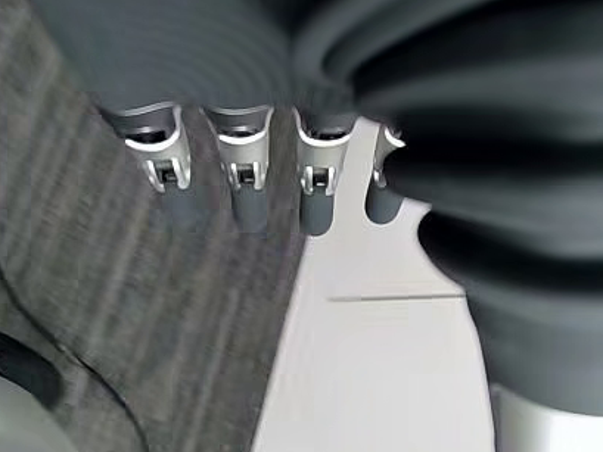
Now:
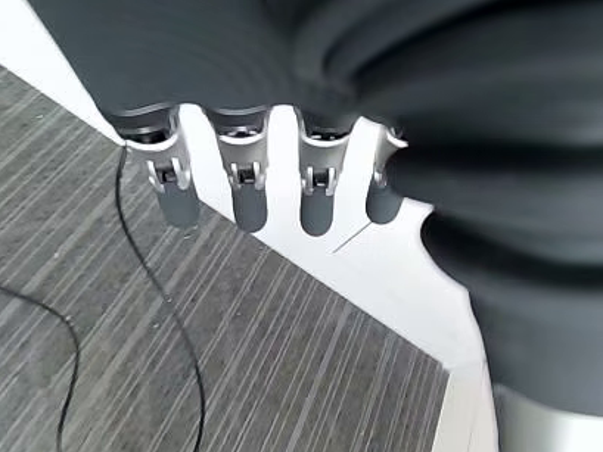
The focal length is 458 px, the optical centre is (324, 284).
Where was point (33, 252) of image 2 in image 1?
out of view
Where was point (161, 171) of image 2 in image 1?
on the gripper
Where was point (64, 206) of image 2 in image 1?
out of view
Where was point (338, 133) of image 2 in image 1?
on the gripper
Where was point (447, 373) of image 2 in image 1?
hidden
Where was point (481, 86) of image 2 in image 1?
on the gripper
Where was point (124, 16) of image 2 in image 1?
on the gripper
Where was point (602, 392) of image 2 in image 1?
on the gripper
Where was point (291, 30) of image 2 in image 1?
on the gripper
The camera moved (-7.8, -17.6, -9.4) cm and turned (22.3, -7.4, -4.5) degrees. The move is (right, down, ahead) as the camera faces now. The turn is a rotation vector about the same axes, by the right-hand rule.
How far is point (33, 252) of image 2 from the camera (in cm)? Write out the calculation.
In image 1: out of view, so can't triangulate
Estimated depth ≈ 65.9 cm
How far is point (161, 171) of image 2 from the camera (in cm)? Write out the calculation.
In image 1: it moves with the camera, so can't triangulate
Estimated depth ≈ 14.4 cm
